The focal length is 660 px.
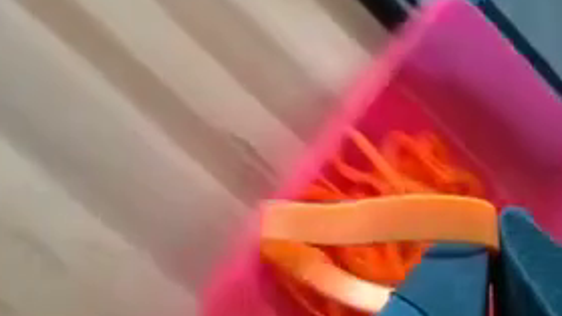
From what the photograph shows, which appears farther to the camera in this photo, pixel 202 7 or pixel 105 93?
pixel 202 7

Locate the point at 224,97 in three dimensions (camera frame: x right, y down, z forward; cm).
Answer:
(-2.3, -2.7, 30.3)

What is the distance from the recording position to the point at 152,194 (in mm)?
274

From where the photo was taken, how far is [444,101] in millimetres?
345

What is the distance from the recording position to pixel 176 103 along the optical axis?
0.956 ft

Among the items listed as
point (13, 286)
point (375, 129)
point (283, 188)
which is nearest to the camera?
point (13, 286)

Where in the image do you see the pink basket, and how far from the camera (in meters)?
(512, 117), 0.333 meters

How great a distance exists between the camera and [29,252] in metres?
0.248

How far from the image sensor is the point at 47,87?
270mm

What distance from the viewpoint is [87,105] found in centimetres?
27.4

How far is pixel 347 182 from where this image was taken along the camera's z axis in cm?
30.8

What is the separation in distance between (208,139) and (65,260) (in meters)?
0.073

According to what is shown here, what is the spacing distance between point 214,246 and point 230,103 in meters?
0.065

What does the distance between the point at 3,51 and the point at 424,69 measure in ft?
0.599

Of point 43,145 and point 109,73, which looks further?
point 109,73

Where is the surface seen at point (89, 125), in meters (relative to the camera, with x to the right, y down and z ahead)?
(-0.070, -0.013, 0.272)

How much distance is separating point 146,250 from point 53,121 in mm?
59

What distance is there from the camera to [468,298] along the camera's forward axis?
0.071 metres

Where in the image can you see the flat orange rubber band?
[377,222]
